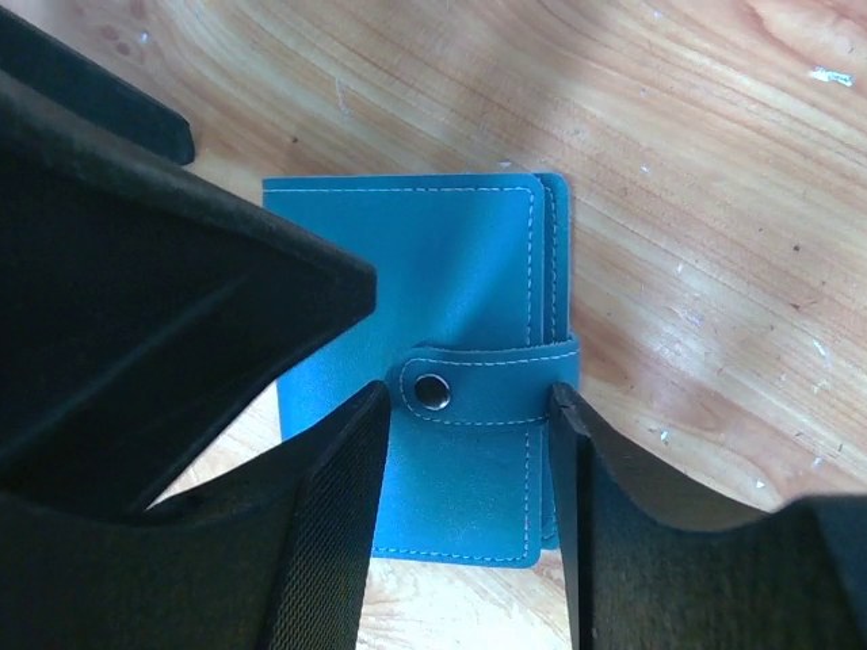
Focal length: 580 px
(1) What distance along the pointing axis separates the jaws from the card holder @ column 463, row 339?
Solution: 0.8 cm
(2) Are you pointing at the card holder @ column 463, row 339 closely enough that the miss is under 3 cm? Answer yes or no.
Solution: yes
